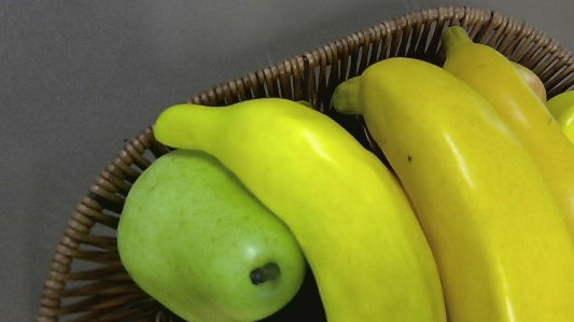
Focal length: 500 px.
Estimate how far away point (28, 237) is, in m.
0.213
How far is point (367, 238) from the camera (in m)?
0.142
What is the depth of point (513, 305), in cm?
14.1
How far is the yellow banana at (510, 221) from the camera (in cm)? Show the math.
Actual size ≈ 4.0 cm
Edge pixels: (435, 257), (553, 201)
Apparent size = √((553 - 435)² + (257 - 201)²) = 131 px
Depth = focal length × actual size / apparent size = 500 × 4.0 / 131 = 15.3 cm
